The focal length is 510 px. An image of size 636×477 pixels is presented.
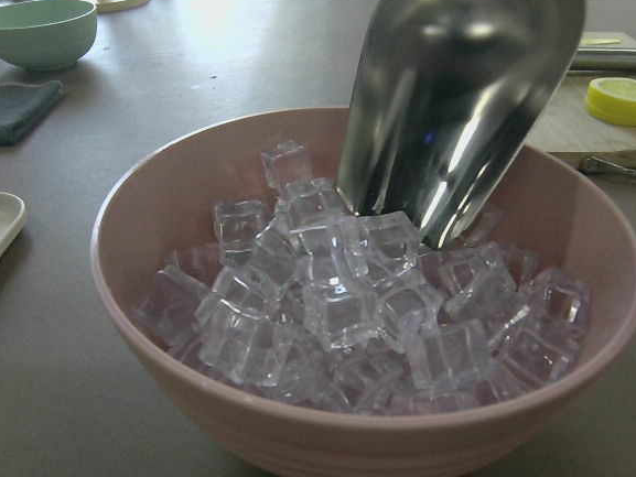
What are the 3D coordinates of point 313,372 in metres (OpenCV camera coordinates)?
(-0.002, 0.049, 0.185)

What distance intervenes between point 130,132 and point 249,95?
0.13m

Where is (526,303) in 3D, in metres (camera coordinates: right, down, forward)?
(0.083, 0.026, 0.205)

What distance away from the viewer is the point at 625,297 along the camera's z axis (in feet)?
0.55

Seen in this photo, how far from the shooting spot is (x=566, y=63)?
0.686 ft

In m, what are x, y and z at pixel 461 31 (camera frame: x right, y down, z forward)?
(0.057, -0.083, 0.208)

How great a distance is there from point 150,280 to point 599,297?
175 mm

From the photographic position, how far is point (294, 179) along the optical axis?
0.26 m

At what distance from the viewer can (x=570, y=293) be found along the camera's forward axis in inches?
7.81

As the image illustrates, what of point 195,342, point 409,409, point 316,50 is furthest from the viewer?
point 316,50

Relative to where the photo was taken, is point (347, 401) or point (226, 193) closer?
point (347, 401)

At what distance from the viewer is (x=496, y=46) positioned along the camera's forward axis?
0.21 meters

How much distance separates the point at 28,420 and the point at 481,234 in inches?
9.02

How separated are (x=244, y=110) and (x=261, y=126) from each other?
0.880 ft

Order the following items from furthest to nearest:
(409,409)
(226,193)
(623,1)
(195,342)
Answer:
(623,1), (226,193), (195,342), (409,409)

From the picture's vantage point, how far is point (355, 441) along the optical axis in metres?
0.12

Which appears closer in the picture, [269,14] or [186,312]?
[186,312]

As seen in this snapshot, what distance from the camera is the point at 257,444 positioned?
0.451ft

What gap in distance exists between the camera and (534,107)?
210mm

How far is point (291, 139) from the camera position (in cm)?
26.2

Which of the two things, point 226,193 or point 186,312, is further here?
point 226,193

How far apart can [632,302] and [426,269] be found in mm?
77

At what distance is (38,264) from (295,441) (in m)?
0.26
